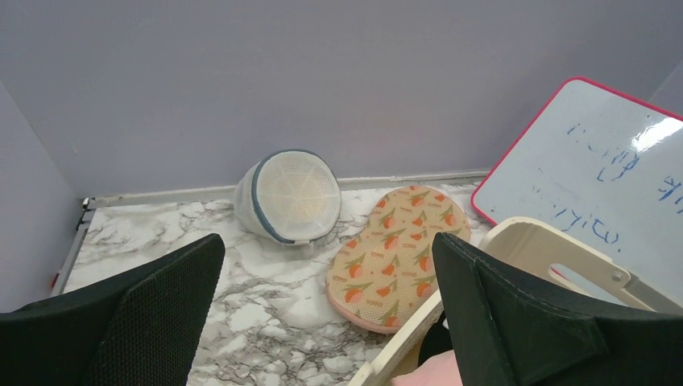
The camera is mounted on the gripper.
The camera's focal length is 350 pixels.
**Which is the closer of the two, the spot at <494, 36> or the spot at <489, 251>?**
the spot at <489, 251>

**Which is the closer of the two, the spot at <402, 264> or the spot at <177, 255>?**
the spot at <177, 255>

**Which is the closer of the two, the spot at <61, 20> or the spot at <58, 102>?**
the spot at <61, 20>

**Under 32 cm from the camera, the spot at <362, 360>?**
no

**Could you work out the distance between the spot at <61, 20> and the spot at <362, 360>?**
~60.0 cm

